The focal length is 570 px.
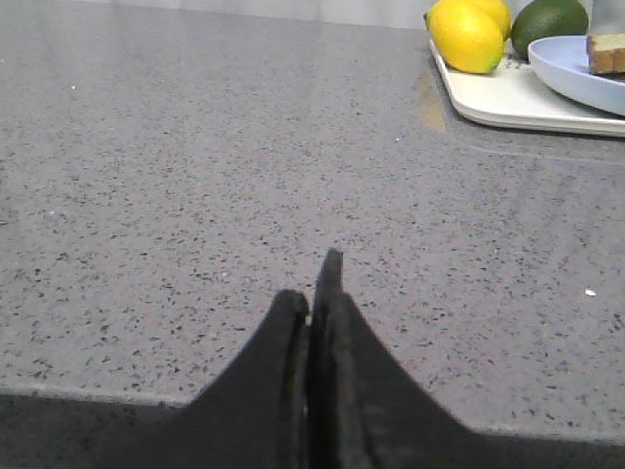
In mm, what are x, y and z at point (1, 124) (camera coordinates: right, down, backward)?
(-202, -72, -376)

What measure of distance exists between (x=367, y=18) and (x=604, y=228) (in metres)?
0.514

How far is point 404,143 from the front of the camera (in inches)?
15.26

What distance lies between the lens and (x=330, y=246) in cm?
27.3

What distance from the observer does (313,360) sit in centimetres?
11.3

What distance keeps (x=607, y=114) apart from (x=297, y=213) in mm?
301

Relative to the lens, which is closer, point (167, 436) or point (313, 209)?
point (167, 436)

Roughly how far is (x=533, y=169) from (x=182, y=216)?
219 millimetres

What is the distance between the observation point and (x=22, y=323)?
8.53 inches

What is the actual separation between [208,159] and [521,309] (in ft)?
0.661

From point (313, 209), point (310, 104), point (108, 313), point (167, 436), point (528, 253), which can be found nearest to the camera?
point (167, 436)

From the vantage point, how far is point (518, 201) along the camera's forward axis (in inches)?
12.72

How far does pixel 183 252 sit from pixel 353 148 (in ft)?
0.514

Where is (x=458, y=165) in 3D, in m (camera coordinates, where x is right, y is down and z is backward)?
(0.092, -0.044, -0.361)

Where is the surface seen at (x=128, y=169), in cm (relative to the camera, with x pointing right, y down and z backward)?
(-10.6, -3.7, -33.2)

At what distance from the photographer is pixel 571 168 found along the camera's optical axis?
36.7cm

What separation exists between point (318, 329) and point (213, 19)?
2.177 feet

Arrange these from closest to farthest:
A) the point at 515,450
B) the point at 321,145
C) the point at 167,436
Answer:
1. the point at 167,436
2. the point at 515,450
3. the point at 321,145

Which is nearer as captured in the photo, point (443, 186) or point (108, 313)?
point (108, 313)

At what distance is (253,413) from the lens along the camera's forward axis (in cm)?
7.4

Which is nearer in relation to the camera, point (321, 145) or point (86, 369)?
point (86, 369)

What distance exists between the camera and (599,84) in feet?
1.383

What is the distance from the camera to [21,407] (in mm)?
191
